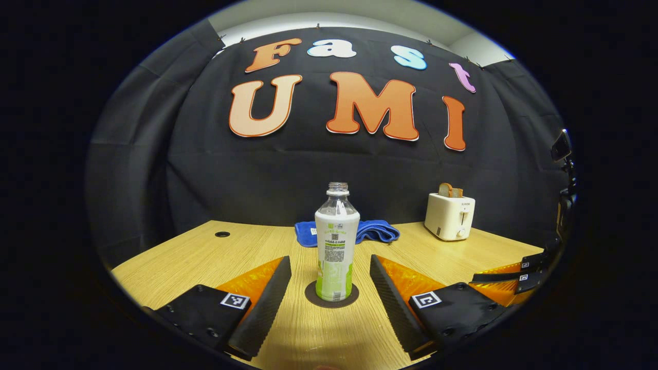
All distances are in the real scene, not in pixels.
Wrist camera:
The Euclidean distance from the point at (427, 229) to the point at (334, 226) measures 55.0 centimeters.
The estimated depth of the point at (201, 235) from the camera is 39.8 centimeters.
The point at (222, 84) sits 49.8 centimeters from the camera.
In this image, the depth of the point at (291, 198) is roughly 56.9 centimeters.
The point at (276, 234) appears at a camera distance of 49.9 centimeters.
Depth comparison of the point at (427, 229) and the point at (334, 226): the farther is the point at (427, 229).
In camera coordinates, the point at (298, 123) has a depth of 51.0 centimeters.
